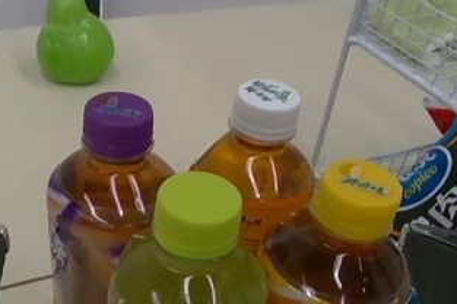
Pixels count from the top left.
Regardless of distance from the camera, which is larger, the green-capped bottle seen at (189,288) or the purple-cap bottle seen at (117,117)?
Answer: the green-capped bottle
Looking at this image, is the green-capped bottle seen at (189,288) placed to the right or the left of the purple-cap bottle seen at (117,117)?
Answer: right
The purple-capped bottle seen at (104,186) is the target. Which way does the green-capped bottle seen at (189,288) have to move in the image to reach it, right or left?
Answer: left
